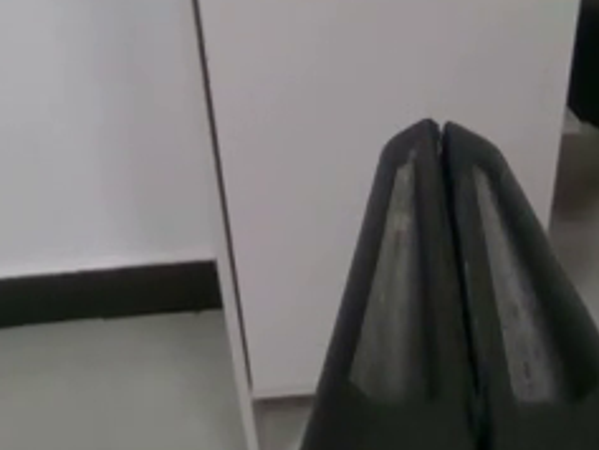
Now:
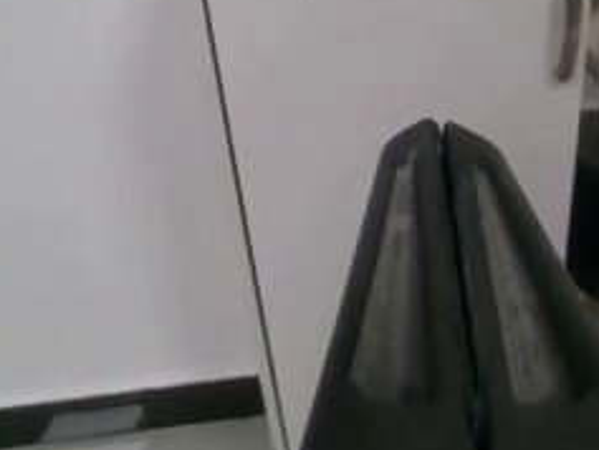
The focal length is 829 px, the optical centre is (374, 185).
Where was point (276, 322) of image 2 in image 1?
[228, 117]
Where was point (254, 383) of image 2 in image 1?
[210, 269]
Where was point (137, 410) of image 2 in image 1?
[77, 296]
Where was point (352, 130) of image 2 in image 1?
out of view
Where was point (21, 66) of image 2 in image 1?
out of view
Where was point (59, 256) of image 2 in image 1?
out of view
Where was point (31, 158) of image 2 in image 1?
out of view
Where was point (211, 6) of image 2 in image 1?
out of view
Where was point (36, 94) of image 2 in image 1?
out of view
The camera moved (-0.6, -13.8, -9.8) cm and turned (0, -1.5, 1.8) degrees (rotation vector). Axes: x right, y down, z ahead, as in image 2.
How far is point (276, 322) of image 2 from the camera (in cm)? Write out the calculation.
Match in image 1: (228, 117)
Lens distortion: small
Corrected for the turn = (228, 117) rotated by (0, 1.5, -1.8) degrees = (248, 122)
Shift in y = 122 - 322 = -200 px
Pixels from centre = 122 - 185 = -63 px
Depth = (focal length · move down - pixels from centre · move ahead) / shift = (829 · (-13.8) - (-63) · (-9.8)) / (-200) = (-11440.2 - 617.4) / (-200) = -12057.6 / (-200) = 60.3 cm
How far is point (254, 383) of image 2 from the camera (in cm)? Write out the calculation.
Match in image 1: (210, 269)
Lens distortion: small
Corrected for the turn = (210, 269) rotated by (0, 1.5, -1.8) degrees = (235, 273)
Shift in y = 273 - 383 = -110 px
Pixels from centre = 273 - 185 = 88 px
Depth = (focal length · move down - pixels from centre · move ahead) / shift = (829 · (-13.8) - 88 · (-9.8)) / (-110) = (-11440.2 - (-862.4)) / (-110) = -10577.8 / (-110) = 96.2 cm
